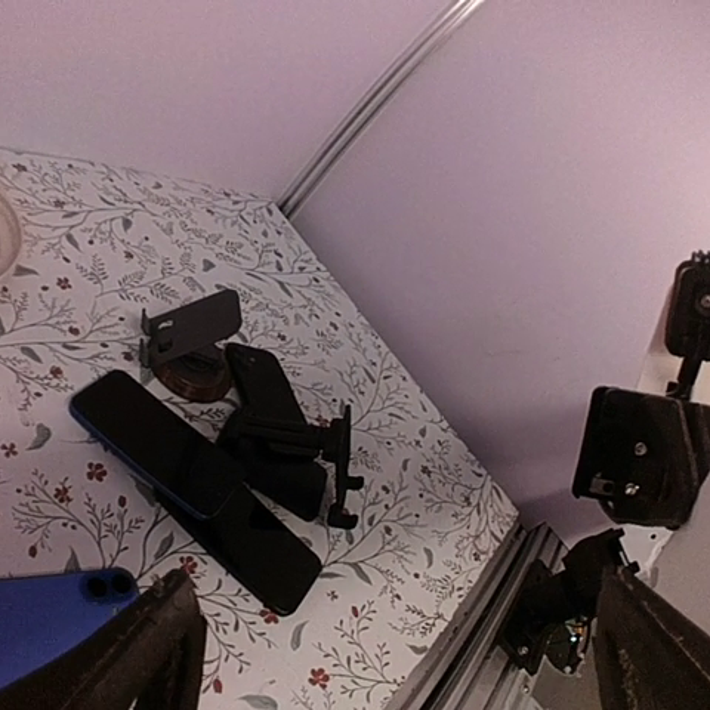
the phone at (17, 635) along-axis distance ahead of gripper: 44 mm
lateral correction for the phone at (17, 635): left
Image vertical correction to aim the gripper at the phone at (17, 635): down
